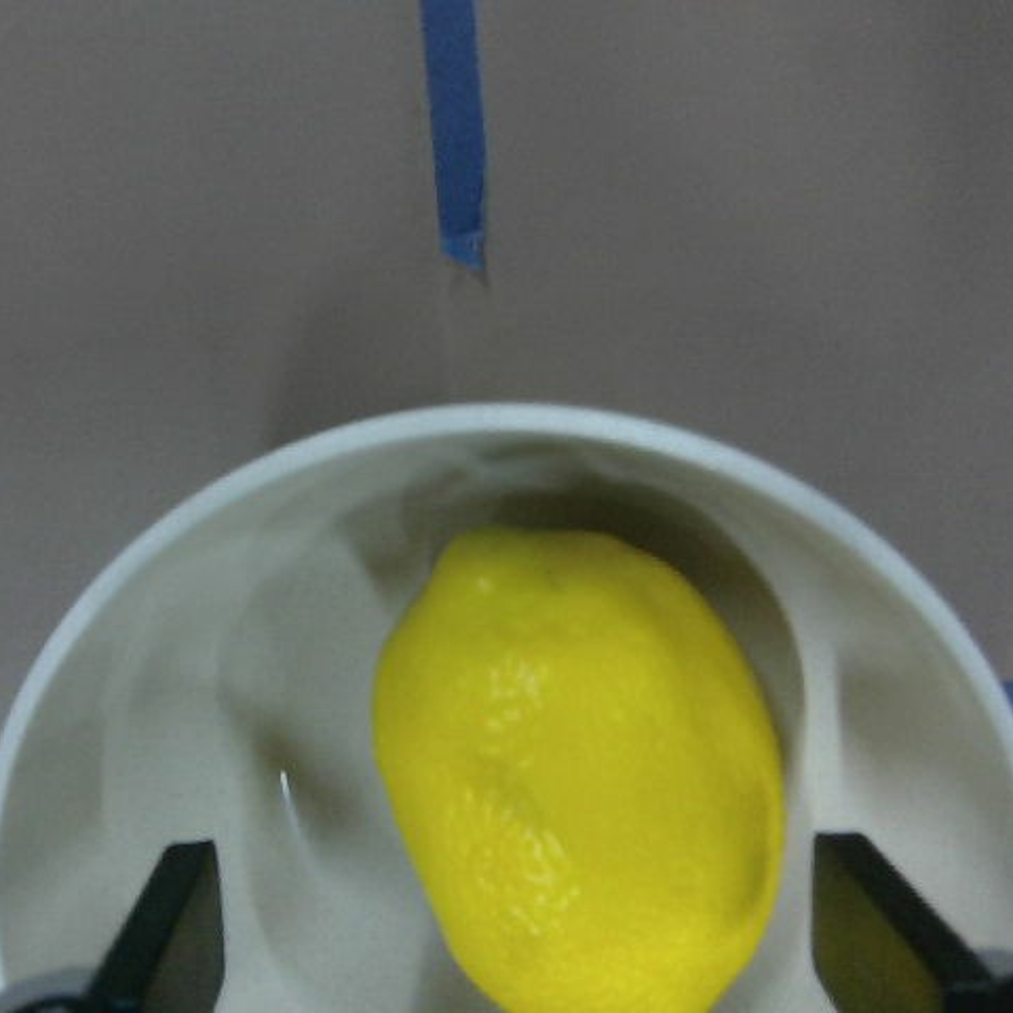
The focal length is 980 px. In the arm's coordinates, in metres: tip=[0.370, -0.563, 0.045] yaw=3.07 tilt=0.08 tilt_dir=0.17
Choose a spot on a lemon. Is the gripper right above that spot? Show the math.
Lemon: pixel (581, 771)
Going straight down, the gripper lands at: (509, 859)
Gap right in the picture: about 0.012 m
Gap up in the picture: about 0.018 m
Picture right, in the arm's axes = (cos(yaw), sin(yaw)) = (cos(3.07), sin(3.07)) = (-0.997, 0.072)
Picture up, in the arm's axes = (-sin(yaw), cos(yaw)) = (-0.072, -0.997)
Move = gap right * picture right + gap up * picture up = 0.012 * (-0.997, 0.072) + 0.018 * (-0.072, -0.997) = (-0.013, -0.017) m
Goal = tip + move = (0.370, -0.563) + (-0.013, -0.017) = (0.357, -0.580) m
Length of the move = sqrt((-0.013)^2 + (-0.017)^2) = 0.021 m
Lined up (within 0.02 m)? 0.021 >= 0.02, so no
